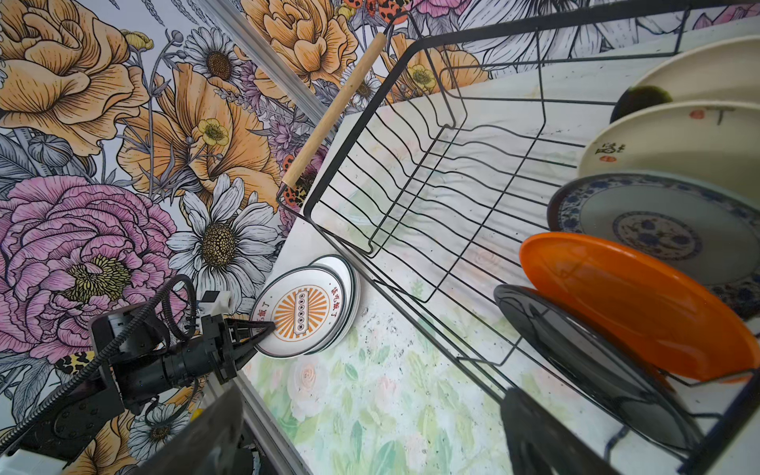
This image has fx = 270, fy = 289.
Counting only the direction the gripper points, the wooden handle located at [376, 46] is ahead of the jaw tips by 41.2 cm.
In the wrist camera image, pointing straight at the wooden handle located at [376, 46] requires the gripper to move up.
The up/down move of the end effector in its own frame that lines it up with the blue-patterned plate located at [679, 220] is 2.0 cm up.
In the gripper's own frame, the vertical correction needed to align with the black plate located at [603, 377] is 8.6 cm down.
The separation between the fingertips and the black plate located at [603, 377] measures 21.5 cm.
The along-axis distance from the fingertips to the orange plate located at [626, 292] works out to 10.6 cm.
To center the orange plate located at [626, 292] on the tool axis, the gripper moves 19.8 cm to the right and 3.0 cm down.
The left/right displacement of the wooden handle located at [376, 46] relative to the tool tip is 1.1 cm to the right.
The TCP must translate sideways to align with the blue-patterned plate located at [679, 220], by 22.6 cm to the right.
